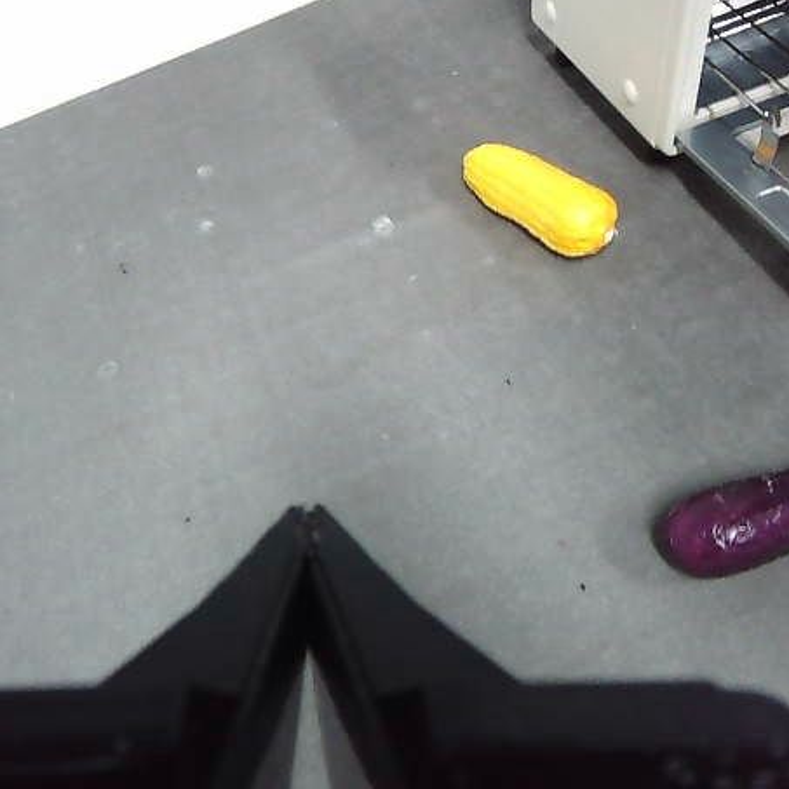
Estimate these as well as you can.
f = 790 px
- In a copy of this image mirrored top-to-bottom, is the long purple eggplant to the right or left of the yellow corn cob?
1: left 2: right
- 2
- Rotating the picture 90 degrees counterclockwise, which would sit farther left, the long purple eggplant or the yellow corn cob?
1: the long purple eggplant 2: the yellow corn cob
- 2
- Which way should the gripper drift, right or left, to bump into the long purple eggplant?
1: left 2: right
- 2
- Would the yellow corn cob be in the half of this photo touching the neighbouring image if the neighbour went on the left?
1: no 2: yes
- 1
